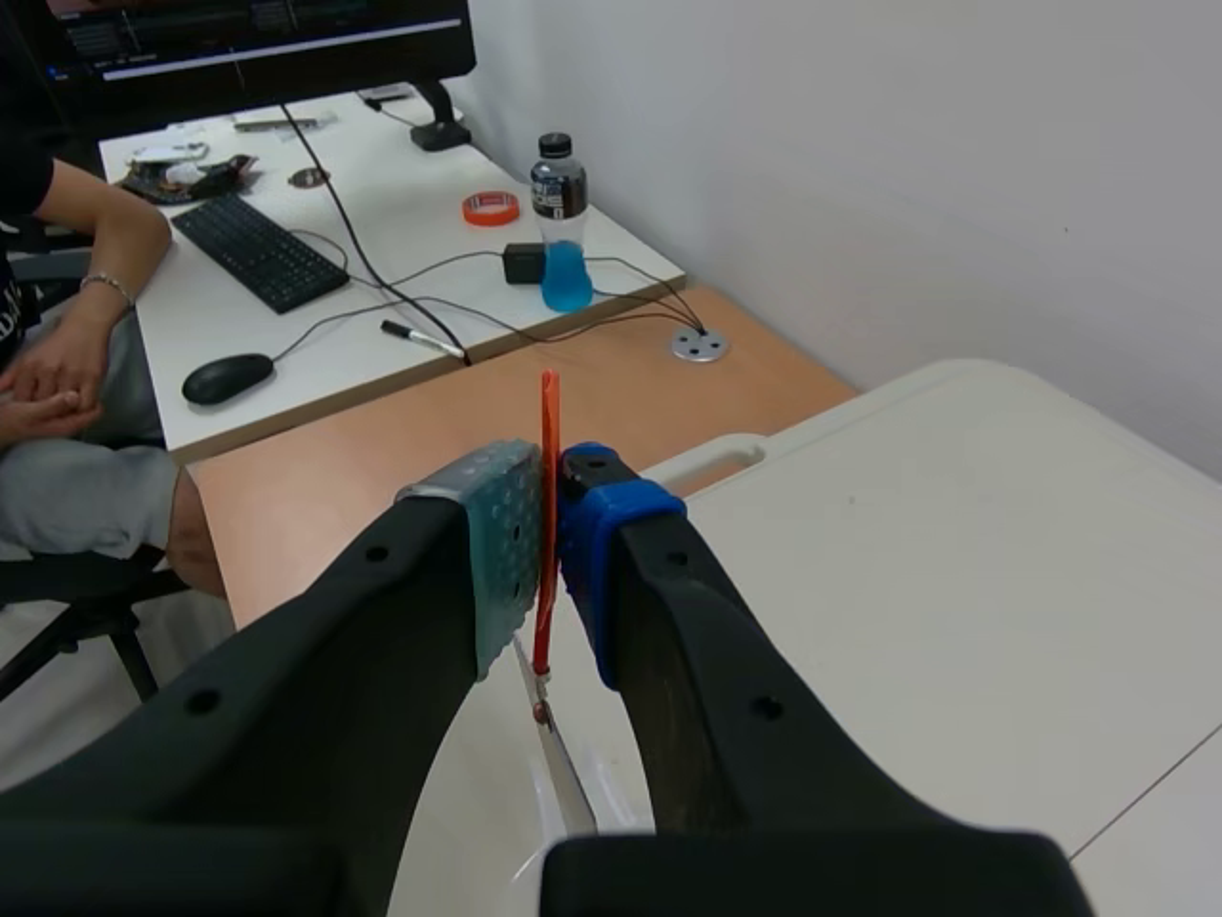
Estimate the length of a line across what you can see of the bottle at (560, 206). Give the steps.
Real size ~ 22.6 cm
Opposite edges: (556, 134), (568, 313)
Size in pixels = sqrt((568 - 556)**2 + (313 - 134)**2) = 179 px
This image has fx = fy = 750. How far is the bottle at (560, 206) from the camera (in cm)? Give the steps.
Depth = focal length * real size / size in pixels = 750 * 22.6 / 179 = 94.7 cm
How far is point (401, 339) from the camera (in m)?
0.955
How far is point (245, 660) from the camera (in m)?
0.068
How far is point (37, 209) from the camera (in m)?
1.072
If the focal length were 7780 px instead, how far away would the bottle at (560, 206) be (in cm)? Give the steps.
Depth = focal length * real size / size in pixels = 7780 * 22.6 / 179 = 982.3 cm
